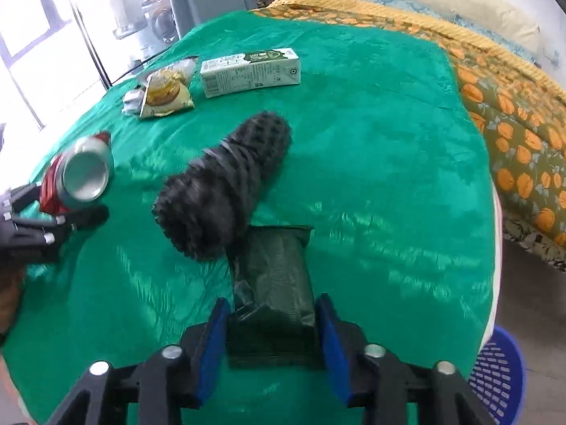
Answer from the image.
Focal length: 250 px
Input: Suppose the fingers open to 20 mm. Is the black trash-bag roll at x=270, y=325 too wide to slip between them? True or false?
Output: True.
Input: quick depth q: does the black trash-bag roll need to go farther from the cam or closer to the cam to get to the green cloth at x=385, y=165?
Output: Farther.
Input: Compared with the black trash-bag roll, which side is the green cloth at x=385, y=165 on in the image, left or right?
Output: Right.
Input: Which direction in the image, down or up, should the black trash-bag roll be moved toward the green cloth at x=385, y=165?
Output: Up.
